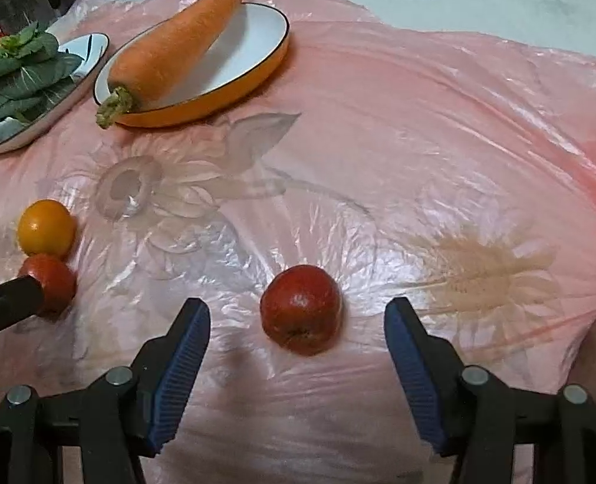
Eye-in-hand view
The distance from the camera to pixel [139, 25] is 32.4 centimeters.
Pixel [179, 361] and pixel [238, 188] differ in depth, and the closer of them is pixel [179, 361].
The distance from pixel [76, 415] to pixel [238, 188] is 14.2 centimeters.
From pixel [91, 243] to pixel [299, 84] it is 16.9 centimeters.
The distance from the camera to pixel [470, 28] is 23.9 centimeters.
